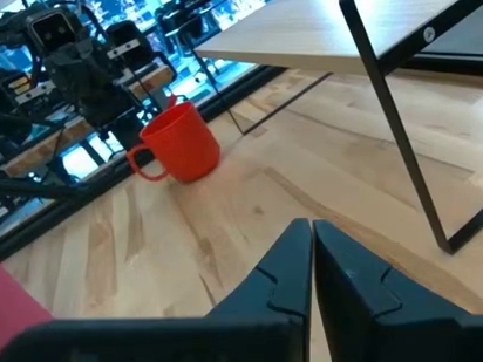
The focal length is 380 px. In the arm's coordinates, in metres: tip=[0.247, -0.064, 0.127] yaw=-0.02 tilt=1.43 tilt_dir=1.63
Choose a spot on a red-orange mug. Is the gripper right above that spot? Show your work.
Red-orange mug: at (179, 145)
Spot straight below the gripper: below the image
Gap right in the image: about -0.203 m
Gap up in the image: about 0.371 m
Image right, in the arm's axes = (cos(yaw), sin(yaw)) = (cos(-0.02), sin(-0.02)) = (1.000, -0.020)
Image up, in the arm's axes = (-sin(yaw), cos(yaw)) = (0.020, 1.000)
Move = gap right * image right + gap up * image up = -0.203 * (1.000, -0.020) + 0.371 * (0.020, 1.000) = (-0.196, 0.375) m
New position = tip + move = (0.247, -0.064) + (-0.196, 0.375) = (0.051, 0.311) m
Length of the move = sqrt((-0.196)^2 + 0.375^2) = 0.423 m
Lined up (within 0.02 m)? 0.423 >= 0.02, so no
